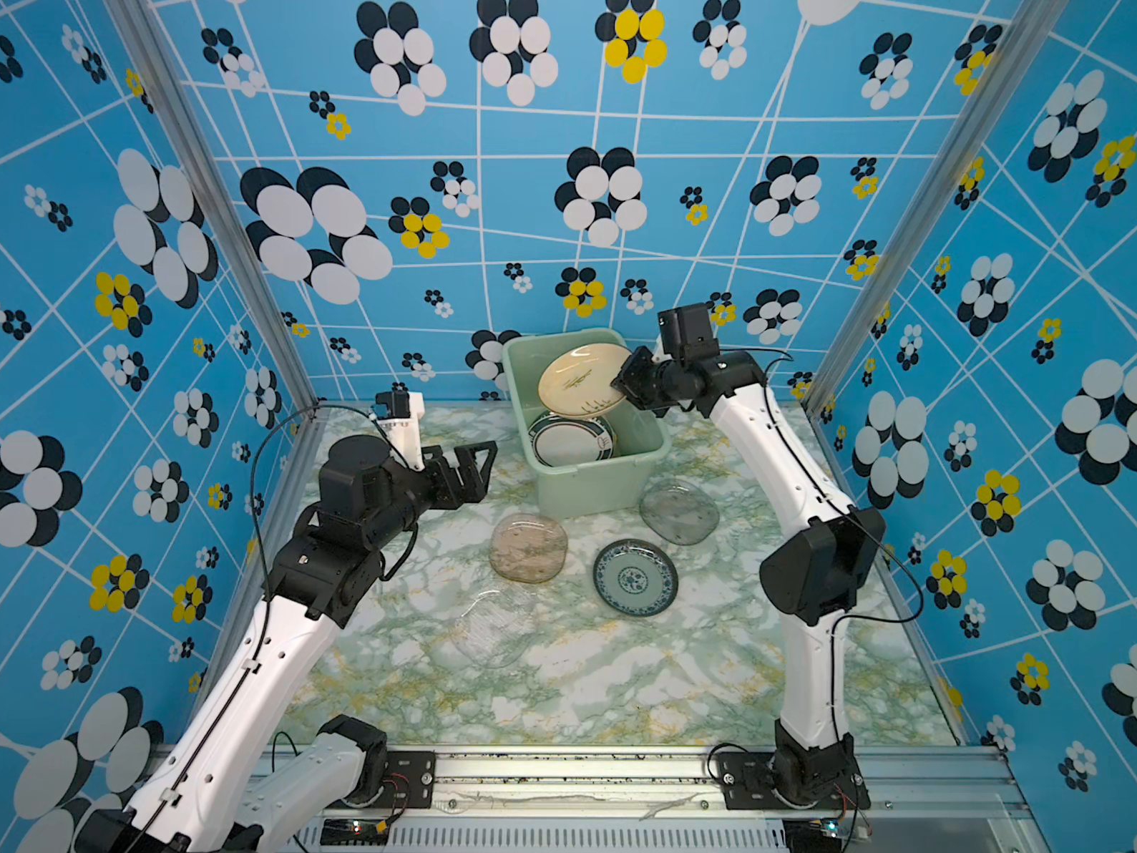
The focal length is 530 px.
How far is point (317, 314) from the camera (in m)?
1.079
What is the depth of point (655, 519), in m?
1.032
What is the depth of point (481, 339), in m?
1.141
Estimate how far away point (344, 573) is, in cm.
47.6
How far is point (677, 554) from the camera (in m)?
0.986
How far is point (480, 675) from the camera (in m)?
0.849
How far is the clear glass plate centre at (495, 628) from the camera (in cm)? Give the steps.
Edges: (469, 603), (521, 654)
Physical size ≈ 12.4 cm
Apparent size = √((521 − 469)² + (654 − 603)²) = 73 px
Depth = focal length × physical size ÷ apparent size = 530 × 12.4 ÷ 73 = 90.0 cm
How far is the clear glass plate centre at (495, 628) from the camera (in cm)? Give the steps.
Edges: (468, 655), (522, 601)
Physical size ≈ 12.4 cm
Apparent size = √((522 − 468)² + (655 − 601)²) = 76 px
Depth = focal length × physical size ÷ apparent size = 530 × 12.4 ÷ 76 = 86.5 cm
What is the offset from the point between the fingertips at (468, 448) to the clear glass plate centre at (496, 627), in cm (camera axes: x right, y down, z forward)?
2.4, 30.4, 20.3
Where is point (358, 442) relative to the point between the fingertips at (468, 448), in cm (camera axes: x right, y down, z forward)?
-8.7, -0.5, -17.7
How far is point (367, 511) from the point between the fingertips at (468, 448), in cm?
20.5
